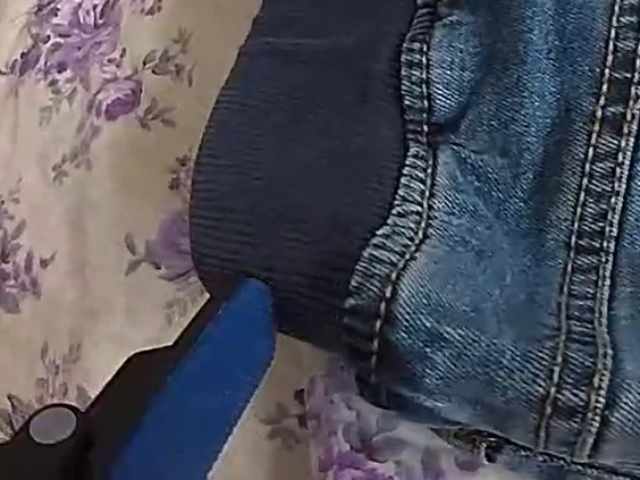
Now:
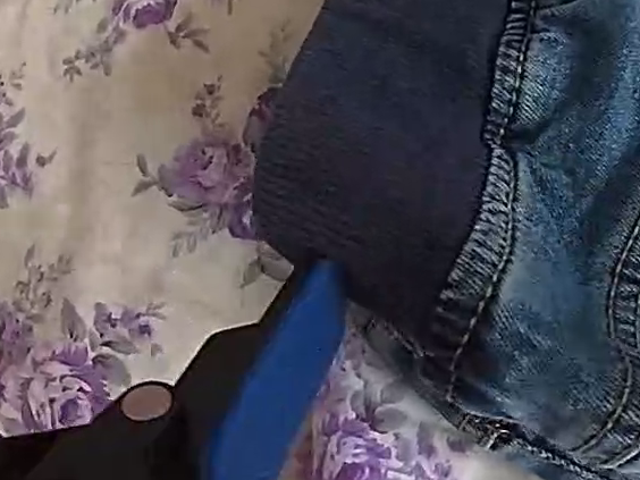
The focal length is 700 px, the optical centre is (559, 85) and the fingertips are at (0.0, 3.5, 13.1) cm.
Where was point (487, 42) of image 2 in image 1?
[393, 43]
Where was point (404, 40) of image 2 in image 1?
[316, 63]
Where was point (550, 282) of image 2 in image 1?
[474, 270]
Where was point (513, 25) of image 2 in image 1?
[420, 20]
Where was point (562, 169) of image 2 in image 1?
[494, 151]
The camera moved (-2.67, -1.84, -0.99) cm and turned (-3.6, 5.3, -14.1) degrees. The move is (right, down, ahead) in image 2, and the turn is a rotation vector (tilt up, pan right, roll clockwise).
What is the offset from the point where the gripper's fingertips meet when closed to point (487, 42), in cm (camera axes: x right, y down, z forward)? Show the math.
Match in image 1: (393, 43)
Lens distortion: small
With the camera's turn undone = (393, 43) rotated by (3.6, -5.3, 14.1) degrees = (343, -51)
Parallax in x = 343 − 487 = -144 px
Pixels from centre = 343 − 559 = -216 px
Depth = (focal length × move right − pixels from centre × move ahead) ÷ parallax = (700 × (-2.67) − (-216) × (-0.99)) ÷ (-144) = (-1869 − 213.84) ÷ (-144) = -2082.84 ÷ (-144) = 14.5 cm
Right of the camera = (x − centre x) × depth ÷ focal length = (487 − 559) × 14.5 ÷ 700 = -1.5 cm
Down from the camera = (y − centre y) × depth ÷ focal length = (42 − 85) × 14.5 ÷ 700 = -0.9 cm
From the fingertips = (right, down, depth) − fingertips = (-1.5, -0.9, 14.5) − (0.0, 3.5, 13.1) = (-1.5, -4.4, 1.4) cm
If I closed now, would that point be between the fingertips? no
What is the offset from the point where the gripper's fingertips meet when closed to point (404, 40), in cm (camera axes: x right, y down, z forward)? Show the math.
Match in image 1: (316, 63)
Lens distortion: small
With the camera's turn undone = (316, 63) rotated by (3.6, -5.3, 14.1) degrees = (258, -52)
Parallax in x = 258 − 404 = -146 px
Pixels from centre = 258 − 559 = -301 px
Depth = (focal length × move right − pixels from centre × move ahead) ÷ parallax = (700 × (-2.67) − (-301) × (-0.99)) ÷ (-146) = (-1869 − 297.99) ÷ (-146) = -2166.99 ÷ (-146) = 14.8 cm
Right of the camera = (x − centre x) × depth ÷ focal length = (404 − 559) × 14.8 ÷ 700 = -3.3 cm
Down from the camera = (y − centre y) × depth ÷ focal length = (40 − 85) × 14.8 ÷ 700 = -1.0 cm
From the fingertips = (right, down, depth) − fingertips = (-3.3, -1.0, 14.8) − (0.0, 3.5, 13.1) = (-3.3, -4.5, 1.7) cm
If I closed now, would that point be between the fingertips? no
